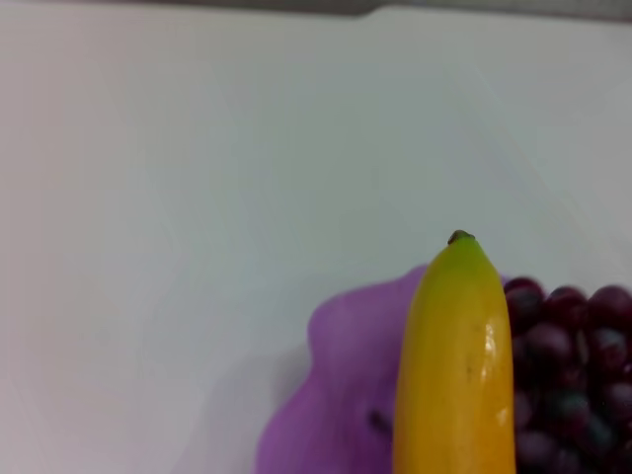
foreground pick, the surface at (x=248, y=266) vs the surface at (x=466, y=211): The surface at (x=248, y=266).
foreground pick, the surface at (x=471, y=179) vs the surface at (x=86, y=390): The surface at (x=86, y=390).
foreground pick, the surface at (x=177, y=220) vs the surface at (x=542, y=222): The surface at (x=177, y=220).
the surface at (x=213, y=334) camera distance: 27.7 cm.
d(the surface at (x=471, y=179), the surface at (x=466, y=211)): 3.0 cm.
